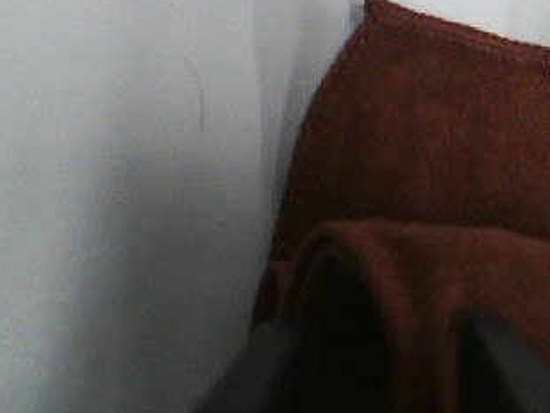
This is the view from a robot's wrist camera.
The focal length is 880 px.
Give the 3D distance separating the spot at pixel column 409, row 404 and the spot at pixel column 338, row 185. 6.3 centimetres.
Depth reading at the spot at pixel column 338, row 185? 17.5 centimetres.
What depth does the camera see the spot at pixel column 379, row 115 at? 17.8 centimetres.
